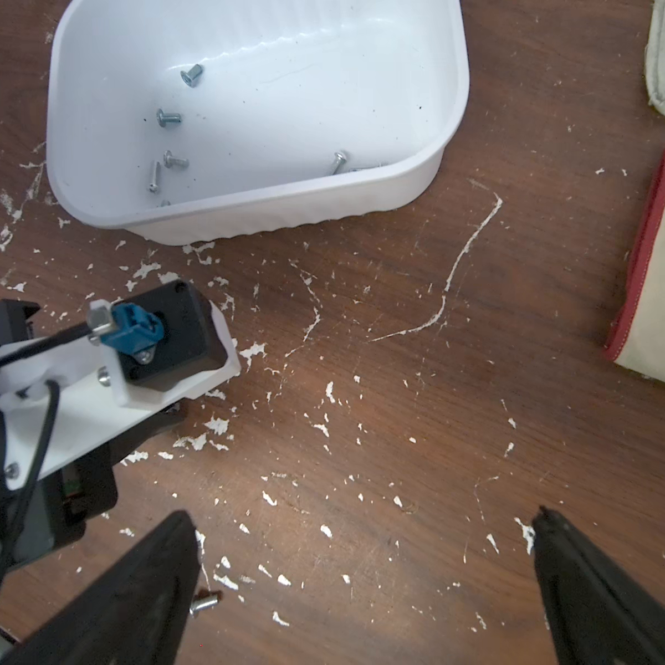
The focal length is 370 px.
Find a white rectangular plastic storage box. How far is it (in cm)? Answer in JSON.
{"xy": [322, 77], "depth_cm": 27.1}
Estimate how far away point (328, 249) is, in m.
0.255
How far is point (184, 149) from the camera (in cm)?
28.0
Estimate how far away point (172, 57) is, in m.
0.276
